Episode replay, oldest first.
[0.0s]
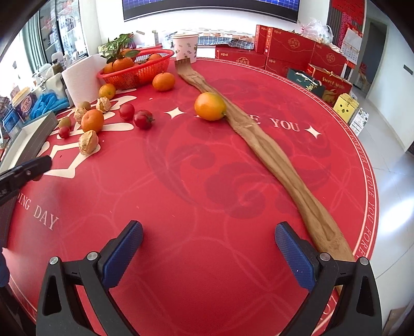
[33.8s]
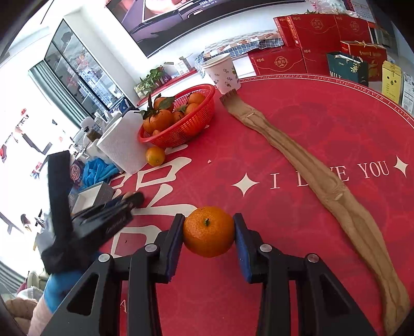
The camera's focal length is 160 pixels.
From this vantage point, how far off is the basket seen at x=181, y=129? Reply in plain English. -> Around 231 millimetres.
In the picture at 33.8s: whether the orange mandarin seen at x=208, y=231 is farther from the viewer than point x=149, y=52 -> No
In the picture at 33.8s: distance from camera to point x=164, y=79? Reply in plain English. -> It's roughly 1628 millimetres from the lens.
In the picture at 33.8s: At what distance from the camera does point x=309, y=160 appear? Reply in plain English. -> Depth: 134 millimetres.
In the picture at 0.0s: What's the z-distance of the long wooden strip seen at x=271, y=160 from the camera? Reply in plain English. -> Its depth is about 143 millimetres.
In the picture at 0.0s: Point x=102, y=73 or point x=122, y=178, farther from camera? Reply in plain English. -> Point x=102, y=73 is further.
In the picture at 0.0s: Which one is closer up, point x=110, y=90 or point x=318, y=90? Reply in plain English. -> Should be point x=110, y=90.
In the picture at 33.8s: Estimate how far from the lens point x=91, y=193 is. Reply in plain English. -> The camera is 354 millimetres from point x=91, y=193.
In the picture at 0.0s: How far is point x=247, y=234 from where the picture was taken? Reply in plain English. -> The depth is 112 millimetres.
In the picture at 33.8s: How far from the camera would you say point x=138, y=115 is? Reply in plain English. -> I'd say 303 millimetres.
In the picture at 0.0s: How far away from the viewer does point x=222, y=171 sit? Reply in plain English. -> That's 144 millimetres.
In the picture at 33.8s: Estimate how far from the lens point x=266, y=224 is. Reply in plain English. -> I'd say 130 millimetres.
